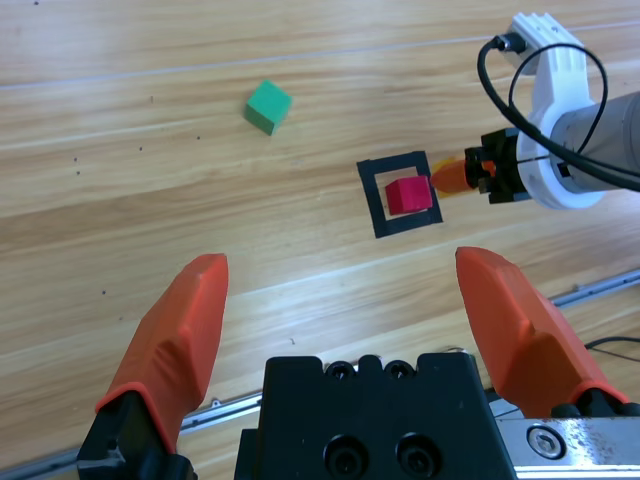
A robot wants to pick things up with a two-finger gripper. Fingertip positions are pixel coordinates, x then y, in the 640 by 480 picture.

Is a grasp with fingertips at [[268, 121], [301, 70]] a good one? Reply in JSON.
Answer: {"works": false, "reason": "finger_hits_object"}

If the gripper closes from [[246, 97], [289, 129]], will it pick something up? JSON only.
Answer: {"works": true}

